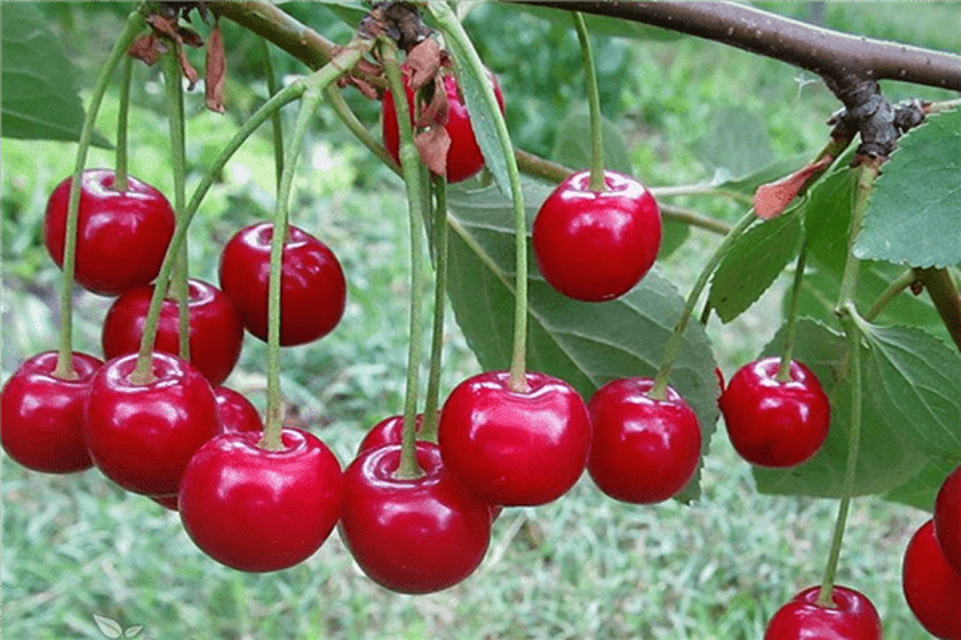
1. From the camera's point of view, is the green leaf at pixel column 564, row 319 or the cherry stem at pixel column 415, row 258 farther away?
the green leaf
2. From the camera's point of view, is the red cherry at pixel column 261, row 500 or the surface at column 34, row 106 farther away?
the surface at column 34, row 106
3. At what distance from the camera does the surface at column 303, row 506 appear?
around 24.0 centimeters
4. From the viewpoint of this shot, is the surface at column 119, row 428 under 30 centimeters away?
yes
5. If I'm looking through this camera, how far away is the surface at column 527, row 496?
around 23.8 centimeters
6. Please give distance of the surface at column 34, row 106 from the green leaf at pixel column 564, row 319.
around 10.8 centimeters
